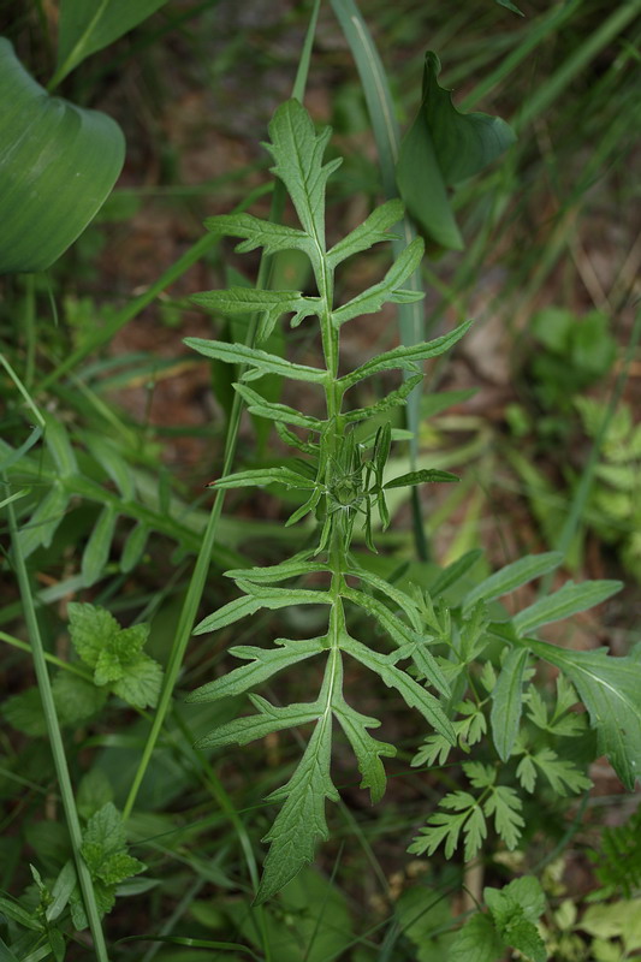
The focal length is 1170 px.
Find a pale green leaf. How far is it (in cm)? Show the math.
Location: (298, 814)
Opposite edges: (257, 903), (330, 716)
Span in the image = sqrt((330 - 257)^2 + (903 - 716)^2) = 201 px
Physical span: about 6.3 cm
Distance from the camera = focal length * physical span / span in the image = 1170 * 6.3 / 201 = 36.7 cm
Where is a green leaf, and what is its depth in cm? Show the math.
Location: (445, 156)
Opposite edges: (431, 236), (438, 58)
Span in the image = sqrt((438 - 431)^2 + (236 - 58)^2) = 178 px
Physical span: about 6.7 cm
Distance from the camera = focal length * physical span / span in the image = 1170 * 6.7 / 178 = 44.0 cm
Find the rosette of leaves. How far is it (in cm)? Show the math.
Location: (330, 497)
Opposite edges: (294, 100), (312, 857)
Span in the image = sqrt((312 - 294)^2 + (857 - 100)^2) = 757 px
Physical span: about 25.1 cm
Distance from the camera = focal length * physical span / span in the image = 1170 * 25.1 / 757 = 38.8 cm
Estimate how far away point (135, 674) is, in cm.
42.4
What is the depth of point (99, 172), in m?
0.437
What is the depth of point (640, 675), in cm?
40.5
